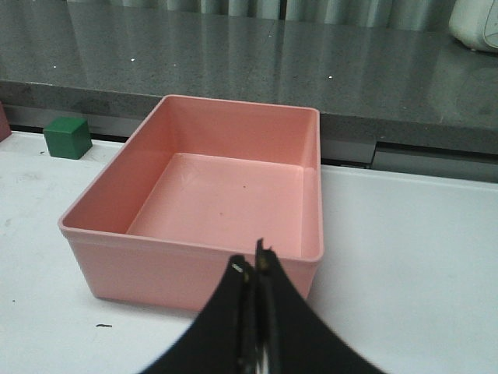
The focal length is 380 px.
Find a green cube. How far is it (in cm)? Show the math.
Location: (68, 139)
Edges: (67, 118), (67, 157)
Size in the image = 157 - 118 = 39 px
Real size ≈ 6.5 cm
Depth = focal length * real size / size in the image = 380 * 6.5 / 39 = 63.3 cm
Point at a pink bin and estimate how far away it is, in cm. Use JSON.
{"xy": [215, 175], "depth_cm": 59.2}
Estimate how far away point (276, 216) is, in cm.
51.9
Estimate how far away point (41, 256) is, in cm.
44.7
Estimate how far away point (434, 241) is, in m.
0.498
